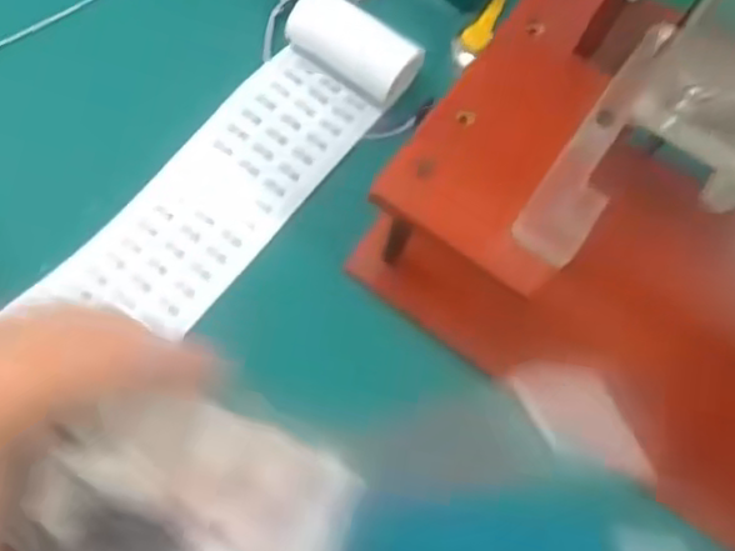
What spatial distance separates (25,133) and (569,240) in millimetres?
350

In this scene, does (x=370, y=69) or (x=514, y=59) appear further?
(x=370, y=69)

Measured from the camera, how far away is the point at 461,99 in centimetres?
32.2

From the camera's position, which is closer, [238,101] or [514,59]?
[514,59]

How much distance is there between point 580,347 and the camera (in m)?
0.424

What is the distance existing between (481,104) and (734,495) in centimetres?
21.0

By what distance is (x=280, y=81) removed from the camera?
1.360 ft

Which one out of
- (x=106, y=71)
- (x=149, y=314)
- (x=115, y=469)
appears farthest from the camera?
(x=106, y=71)

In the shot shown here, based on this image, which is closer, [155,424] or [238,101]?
[155,424]

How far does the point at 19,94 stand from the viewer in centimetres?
47.1

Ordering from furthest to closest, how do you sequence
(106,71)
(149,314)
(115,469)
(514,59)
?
(106,71) → (149,314) → (514,59) → (115,469)

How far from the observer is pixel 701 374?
0.403 metres

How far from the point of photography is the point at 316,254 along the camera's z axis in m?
0.385

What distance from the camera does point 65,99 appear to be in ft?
1.614

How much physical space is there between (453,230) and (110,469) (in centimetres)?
14.6

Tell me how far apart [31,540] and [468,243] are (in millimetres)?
175

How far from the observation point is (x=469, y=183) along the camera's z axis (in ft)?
1.024

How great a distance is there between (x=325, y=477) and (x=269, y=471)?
0.073 ft

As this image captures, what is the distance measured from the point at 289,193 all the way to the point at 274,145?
27 mm

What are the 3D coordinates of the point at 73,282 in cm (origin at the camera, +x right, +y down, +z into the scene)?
(-13.6, 0.3, 37.1)

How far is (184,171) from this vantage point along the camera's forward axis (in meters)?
0.396

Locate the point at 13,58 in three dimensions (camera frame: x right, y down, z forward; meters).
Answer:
(-0.212, -0.129, 0.459)

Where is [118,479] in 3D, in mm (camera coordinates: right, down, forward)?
(-84, 67, 279)
